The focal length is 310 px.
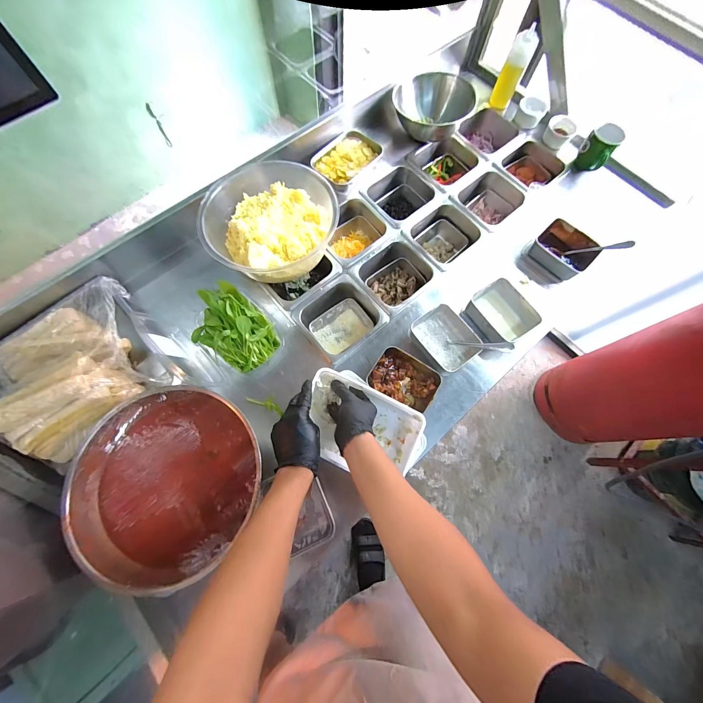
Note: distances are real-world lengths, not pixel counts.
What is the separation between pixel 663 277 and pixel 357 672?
1.47 meters

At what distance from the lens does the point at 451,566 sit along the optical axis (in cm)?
36.5

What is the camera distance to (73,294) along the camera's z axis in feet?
2.14

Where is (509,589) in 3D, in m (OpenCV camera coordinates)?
(0.631, 0.951, 1.243)

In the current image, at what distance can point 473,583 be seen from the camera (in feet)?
1.13

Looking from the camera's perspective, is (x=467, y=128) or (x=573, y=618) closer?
(x=467, y=128)

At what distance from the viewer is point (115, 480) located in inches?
20.61

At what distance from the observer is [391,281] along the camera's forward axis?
32.54 inches

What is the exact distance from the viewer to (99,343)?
57.9 centimetres

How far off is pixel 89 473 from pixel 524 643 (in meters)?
0.64

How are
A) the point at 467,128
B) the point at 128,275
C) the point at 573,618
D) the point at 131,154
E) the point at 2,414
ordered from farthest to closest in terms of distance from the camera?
the point at 131,154 > the point at 573,618 > the point at 467,128 > the point at 128,275 > the point at 2,414

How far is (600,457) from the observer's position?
141.1 centimetres

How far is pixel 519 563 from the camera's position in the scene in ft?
4.22

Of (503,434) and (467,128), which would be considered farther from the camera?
(503,434)

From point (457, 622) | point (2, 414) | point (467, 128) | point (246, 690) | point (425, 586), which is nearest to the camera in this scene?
point (246, 690)

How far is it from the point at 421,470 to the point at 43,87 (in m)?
1.46

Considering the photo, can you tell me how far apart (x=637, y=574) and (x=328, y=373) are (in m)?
1.69

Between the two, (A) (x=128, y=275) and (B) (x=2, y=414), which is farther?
(A) (x=128, y=275)

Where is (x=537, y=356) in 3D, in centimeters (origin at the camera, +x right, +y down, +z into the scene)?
(92.2, 2.6, 154.6)

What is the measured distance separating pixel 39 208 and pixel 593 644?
2985 mm

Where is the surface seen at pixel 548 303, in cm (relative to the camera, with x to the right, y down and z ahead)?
(98.0, -24.0, 154.5)

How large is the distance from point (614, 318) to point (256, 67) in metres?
2.17

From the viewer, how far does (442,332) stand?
0.69 metres
